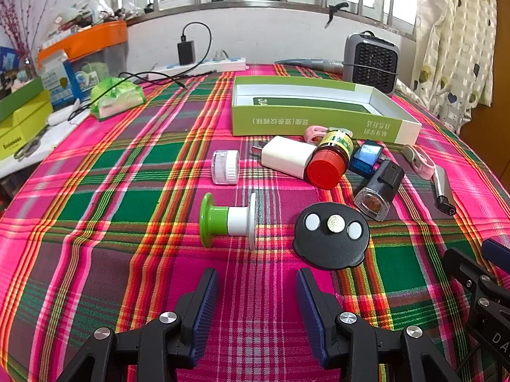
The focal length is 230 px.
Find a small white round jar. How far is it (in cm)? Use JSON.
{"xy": [226, 167], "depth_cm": 16.2}
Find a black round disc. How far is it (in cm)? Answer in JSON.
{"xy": [332, 236], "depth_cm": 12.7}
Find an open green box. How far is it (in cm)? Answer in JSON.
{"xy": [317, 121], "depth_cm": 22.2}
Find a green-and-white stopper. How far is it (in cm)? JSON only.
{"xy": [228, 220], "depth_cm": 12.3}
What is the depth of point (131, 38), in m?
0.494
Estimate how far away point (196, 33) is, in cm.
53.6
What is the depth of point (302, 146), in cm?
18.5
